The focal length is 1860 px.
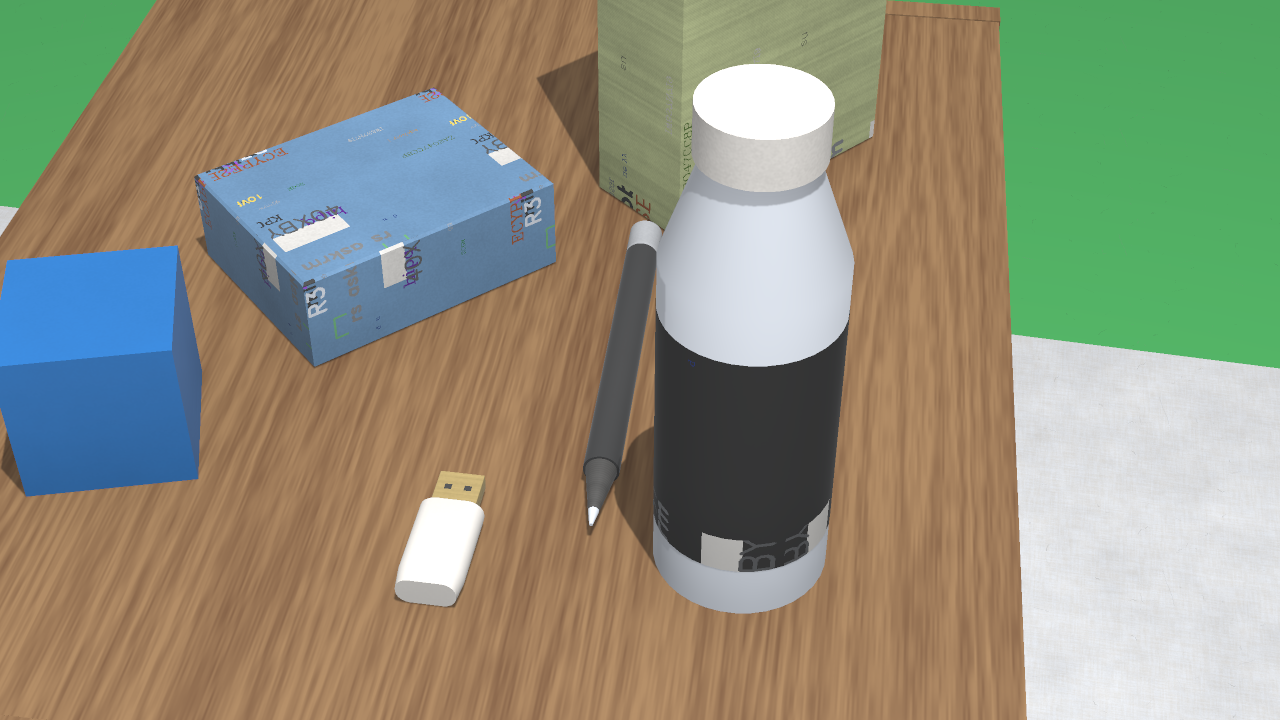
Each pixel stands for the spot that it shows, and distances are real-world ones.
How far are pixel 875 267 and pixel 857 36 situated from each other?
0.254 ft

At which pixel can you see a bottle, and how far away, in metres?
(750, 345), 0.406 metres

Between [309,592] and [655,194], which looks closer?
[309,592]

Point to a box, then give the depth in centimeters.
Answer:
(376,223), 53.5 centimeters

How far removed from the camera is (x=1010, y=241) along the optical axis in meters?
2.888

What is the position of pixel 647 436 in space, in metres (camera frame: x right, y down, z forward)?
(0.002, 0.021, 0.511)

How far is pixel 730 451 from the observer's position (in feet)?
1.399

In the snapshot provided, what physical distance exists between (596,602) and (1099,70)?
9.805 feet

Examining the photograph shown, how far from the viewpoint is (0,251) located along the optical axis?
575 millimetres

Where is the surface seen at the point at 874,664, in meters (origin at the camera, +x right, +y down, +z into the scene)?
(0.057, 0.074, 0.449)

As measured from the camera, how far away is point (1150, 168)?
304.4 cm

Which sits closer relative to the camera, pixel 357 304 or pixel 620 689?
pixel 620 689

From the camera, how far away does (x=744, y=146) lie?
38.2cm

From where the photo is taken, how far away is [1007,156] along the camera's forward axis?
307.0cm

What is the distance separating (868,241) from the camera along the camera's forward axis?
581 millimetres

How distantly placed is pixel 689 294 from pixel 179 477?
168 millimetres

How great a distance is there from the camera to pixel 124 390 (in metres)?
0.474

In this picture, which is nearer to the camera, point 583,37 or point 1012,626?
point 1012,626

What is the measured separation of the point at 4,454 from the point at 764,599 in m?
0.211
